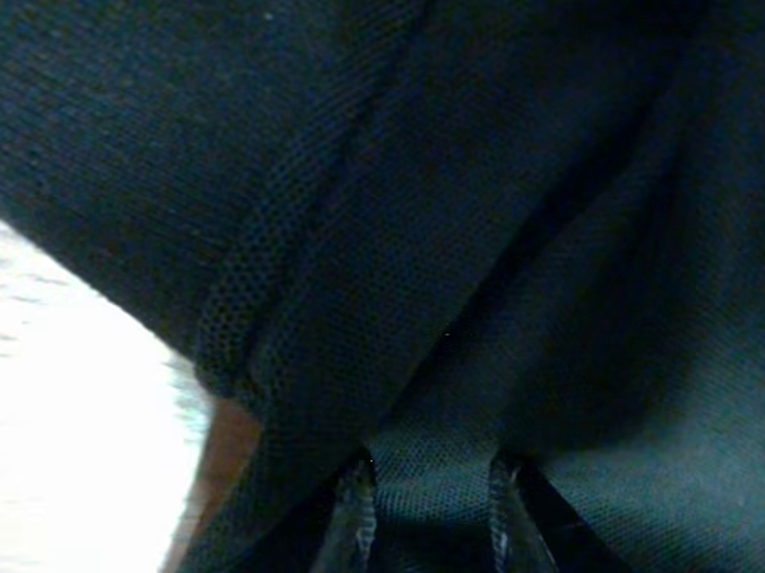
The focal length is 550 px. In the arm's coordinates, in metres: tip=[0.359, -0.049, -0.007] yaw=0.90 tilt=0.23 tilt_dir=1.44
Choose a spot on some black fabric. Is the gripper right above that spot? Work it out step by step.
Black fabric: pixel (540, 219)
Spot straight below the gripper: (424, 479)
Gap right in the picture ≈ 0.017 m
Gap up in the picture ≈ 0.046 m
Picture right, in the arm's axes = (cos(yaw), sin(yaw)) = (cos(0.90), sin(0.90)) = (0.622, 0.783)
Picture up, in the arm's axes = (-sin(yaw), cos(yaw)) = (-0.783, 0.622)
Move = gap right × picture right + gap up × picture up = 0.017 × (0.622, 0.783) + 0.046 × (-0.783, 0.622) = (-0.025, 0.042) m
New position = tip + move = (0.359, -0.049) + (-0.025, 0.042) = (0.334, -0.007) m
Distance to move = √((-0.025)² + 0.042²) = 0.049 m
Lined up (within 0.02 m)? 0.049 ≥ 0.02, so no
